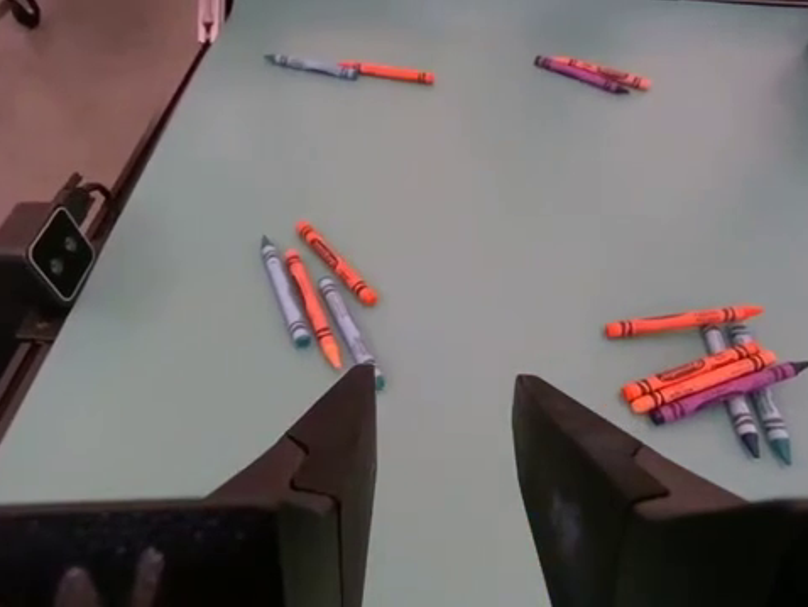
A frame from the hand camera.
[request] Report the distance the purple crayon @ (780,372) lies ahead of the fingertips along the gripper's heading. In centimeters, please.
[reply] Roughly 16.3 centimeters ahead of the tips.
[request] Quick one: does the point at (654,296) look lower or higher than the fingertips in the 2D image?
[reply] The point at (654,296) is higher in the 2D image.
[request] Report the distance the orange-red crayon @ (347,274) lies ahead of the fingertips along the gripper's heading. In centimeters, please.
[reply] Roughly 23.0 centimeters ahead of the tips.
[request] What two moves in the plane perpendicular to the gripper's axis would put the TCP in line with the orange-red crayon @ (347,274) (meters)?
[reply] It's 0.043 meters left and 0.047 meters down in the gripper's frame.
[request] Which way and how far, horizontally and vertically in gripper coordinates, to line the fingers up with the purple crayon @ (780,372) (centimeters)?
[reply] In the gripper frame, pointing the fingers straight at the purple crayon @ (780,372) calls for a shift of 19.3 centimeters right and 8.0 centimeters down.
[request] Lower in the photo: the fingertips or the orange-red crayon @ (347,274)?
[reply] In the photo, the fingertips appear lower than the orange-red crayon @ (347,274).
